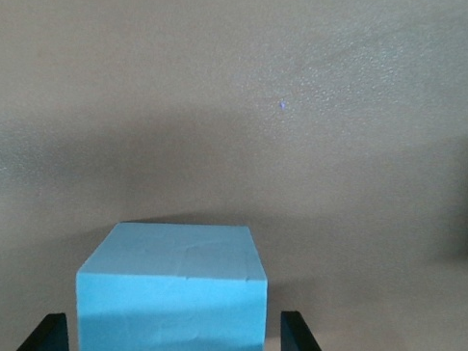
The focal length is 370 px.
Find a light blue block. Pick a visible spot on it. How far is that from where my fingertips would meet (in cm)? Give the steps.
Where the fingertips would meet: pixel (174, 319), depth: about 16.4 cm
Light blue block: pixel (171, 295), depth: about 11.3 cm
Ahead = object depth - fingertip depth = 11.3 - 16.4 = -5.1 cm
Right of the fingertips: about 0.3 cm
Down from the fingertips: about -2.6 cm
Straight-line distance = sqrt(ahead^2 + right^2 + down^2) = sqrt((-5.1)^2 + 0.3^2 + (-2.6)^2) = 5.7 cm
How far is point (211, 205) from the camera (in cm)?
16.7
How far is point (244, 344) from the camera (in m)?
0.114
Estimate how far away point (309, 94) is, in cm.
15.8
